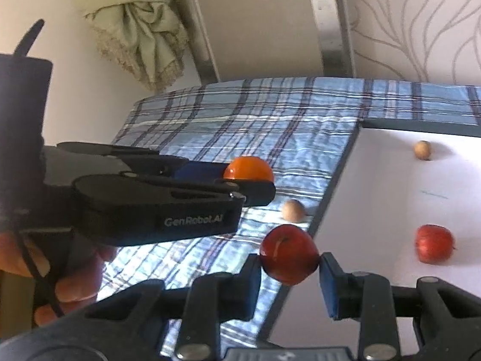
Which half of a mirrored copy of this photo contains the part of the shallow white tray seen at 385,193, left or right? left
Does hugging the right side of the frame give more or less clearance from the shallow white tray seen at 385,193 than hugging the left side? less
